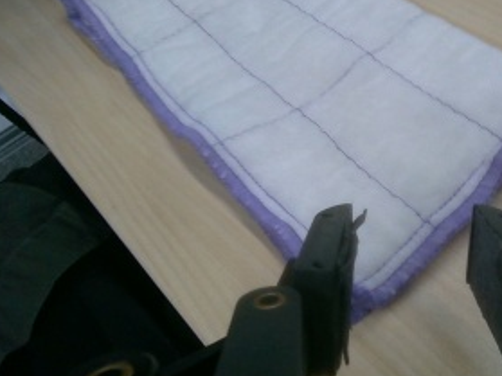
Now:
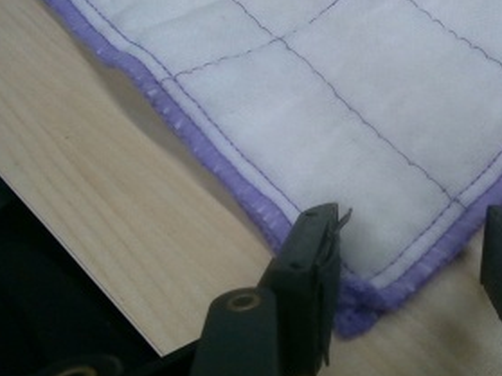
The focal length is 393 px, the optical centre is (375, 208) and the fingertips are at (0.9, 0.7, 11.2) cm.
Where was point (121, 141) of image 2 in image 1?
[184, 189]
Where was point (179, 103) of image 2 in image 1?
[224, 160]
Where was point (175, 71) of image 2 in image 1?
[222, 137]
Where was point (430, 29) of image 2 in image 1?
[411, 94]
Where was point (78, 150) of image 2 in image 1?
[154, 196]
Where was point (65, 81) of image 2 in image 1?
[149, 149]
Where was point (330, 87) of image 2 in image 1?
[333, 142]
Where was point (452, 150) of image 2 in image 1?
[425, 184]
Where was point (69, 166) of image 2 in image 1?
[148, 208]
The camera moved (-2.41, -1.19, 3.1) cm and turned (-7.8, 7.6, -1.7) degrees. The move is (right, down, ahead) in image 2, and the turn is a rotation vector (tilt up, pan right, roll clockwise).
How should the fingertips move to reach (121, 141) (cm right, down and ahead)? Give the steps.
In image 1: (184, 189)
Lens distortion: small
With the camera's turn undone = (184, 189) rotated by (7.8, -7.6, 1.7) degrees = (112, 124)
Disparity in y = 124 - 141 = -17 px
Pixels from centre = 124 - 208 = -84 px
Depth = (focal length * move down - pixels from centre * move ahead) / disparity = (393 * (-1.19) - (-84) * 3.1) / (-17) = (-467.67 - (-260.4)) / (-17) = -207.27 / (-17) = 12.2 cm
Right of the camera = (x - centre x) * depth / focal length = (121 - 375) * 12.2 / 393 = -7.9 cm
Down from the camera = (y - centre y) * depth / focal length = (141 - 208) * 12.2 / 393 = -2.1 cm
From the fingertips = (right, down, depth) - fingertips = (-7.9, -2.1, 12.2) - (0.9, 0.7, 11.2) = (-8.8, -2.8, 1.0) cm
If I closed now, would that point be between the fingertips? no
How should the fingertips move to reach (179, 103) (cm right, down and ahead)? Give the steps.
In image 1: (224, 160)
Lens distortion: small
With the camera's turn undone = (224, 160) rotated by (7.8, -7.6, 1.7) degrees = (158, 94)
Disparity in x = 158 - 179 = -21 px
Pixels from centre = 158 - 375 = -217 px
Depth = (focal length * move right - pixels from centre * move ahead) / disparity = (393 * (-2.41) - (-217) * 3.1) / (-21) = (-947.13 - (-672.7)) / (-21) = -274.43 / (-21) = 13.1 cm
Right of the camera = (x - centre x) * depth / focal length = (179 - 375) * 13.1 / 393 = -6.5 cm
Down from the camera = (y - centre y) * depth / focal length = (103 - 208) * 13.1 / 393 = -3.5 cm
From the fingertips = (right, down, depth) - fingertips = (-6.5, -3.5, 13.1) - (0.9, 0.7, 11.2) = (-7.4, -4.2, 1.9) cm
If I closed now, would that point be between the fingertips? no
